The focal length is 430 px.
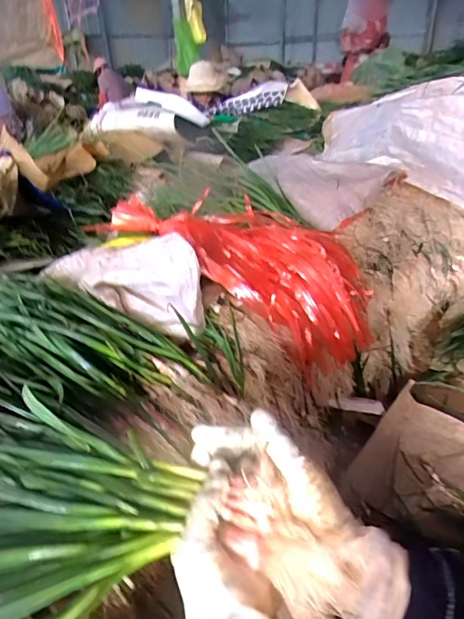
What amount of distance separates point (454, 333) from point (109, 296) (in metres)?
1.227

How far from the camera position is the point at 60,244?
122.8cm

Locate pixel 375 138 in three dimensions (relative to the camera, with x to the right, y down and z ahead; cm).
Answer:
(41.8, -49.7, 124.1)

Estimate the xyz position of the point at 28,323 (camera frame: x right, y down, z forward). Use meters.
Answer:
(-0.301, 0.021, 0.631)

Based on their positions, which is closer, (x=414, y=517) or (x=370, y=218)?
(x=414, y=517)

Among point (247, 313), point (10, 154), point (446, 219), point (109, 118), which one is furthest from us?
point (109, 118)

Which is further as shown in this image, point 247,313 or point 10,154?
point 10,154

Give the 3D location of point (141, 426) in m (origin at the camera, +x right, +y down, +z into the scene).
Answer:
(-0.121, 0.155, 0.567)

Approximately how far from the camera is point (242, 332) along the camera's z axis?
68.3 centimetres

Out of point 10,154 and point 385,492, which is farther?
point 10,154

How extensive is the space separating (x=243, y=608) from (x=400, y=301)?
1.055 meters

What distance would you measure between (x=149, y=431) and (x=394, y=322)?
0.831 meters

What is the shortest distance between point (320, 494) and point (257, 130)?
5.662 ft

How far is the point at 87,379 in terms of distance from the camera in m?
0.601

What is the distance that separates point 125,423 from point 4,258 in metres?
0.724

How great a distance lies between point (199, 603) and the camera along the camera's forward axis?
0.294 meters

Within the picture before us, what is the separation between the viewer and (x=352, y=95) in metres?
2.393

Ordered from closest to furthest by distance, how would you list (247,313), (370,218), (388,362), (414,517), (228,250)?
(247,313) < (228,250) < (414,517) < (370,218) < (388,362)

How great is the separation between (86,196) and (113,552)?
1070 mm

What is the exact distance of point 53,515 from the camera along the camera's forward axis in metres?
0.348

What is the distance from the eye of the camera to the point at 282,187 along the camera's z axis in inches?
39.84

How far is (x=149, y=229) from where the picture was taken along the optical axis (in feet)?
2.967

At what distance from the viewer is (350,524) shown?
0.315m
